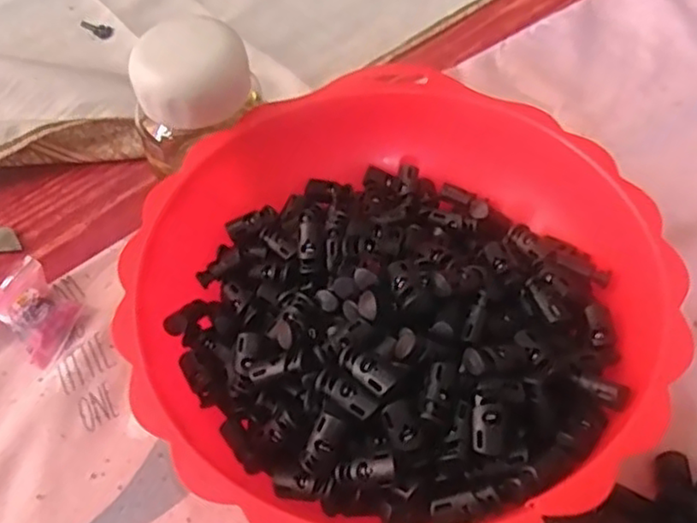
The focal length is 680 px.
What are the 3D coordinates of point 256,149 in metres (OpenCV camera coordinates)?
(-0.050, -0.061, 0.368)

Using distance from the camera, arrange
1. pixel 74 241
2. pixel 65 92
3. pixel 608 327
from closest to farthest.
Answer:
pixel 608 327 → pixel 74 241 → pixel 65 92

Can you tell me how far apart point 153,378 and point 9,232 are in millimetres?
189

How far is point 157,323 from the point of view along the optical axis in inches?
12.19

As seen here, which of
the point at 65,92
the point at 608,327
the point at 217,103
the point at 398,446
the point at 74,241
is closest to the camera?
the point at 398,446

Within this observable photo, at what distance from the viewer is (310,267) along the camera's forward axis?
340 mm

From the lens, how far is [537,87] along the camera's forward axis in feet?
1.557

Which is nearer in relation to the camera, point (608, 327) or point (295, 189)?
point (608, 327)

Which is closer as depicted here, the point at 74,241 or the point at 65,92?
the point at 74,241

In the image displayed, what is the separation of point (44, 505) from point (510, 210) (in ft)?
0.941

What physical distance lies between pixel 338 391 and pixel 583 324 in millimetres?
123

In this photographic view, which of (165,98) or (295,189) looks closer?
(165,98)

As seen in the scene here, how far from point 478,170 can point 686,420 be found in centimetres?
16.6

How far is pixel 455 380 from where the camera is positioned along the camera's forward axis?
0.278 m

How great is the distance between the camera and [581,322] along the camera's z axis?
318mm

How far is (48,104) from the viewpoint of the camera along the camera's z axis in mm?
466

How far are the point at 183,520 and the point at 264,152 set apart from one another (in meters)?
0.193

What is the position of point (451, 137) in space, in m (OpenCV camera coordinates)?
(0.058, -0.070, 0.391)

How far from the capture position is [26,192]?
17.08 inches

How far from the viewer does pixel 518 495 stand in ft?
0.835

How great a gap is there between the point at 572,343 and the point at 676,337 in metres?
0.042

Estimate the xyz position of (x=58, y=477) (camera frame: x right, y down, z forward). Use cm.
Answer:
(-14.2, 10.6, 32.2)

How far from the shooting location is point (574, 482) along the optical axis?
25.3cm
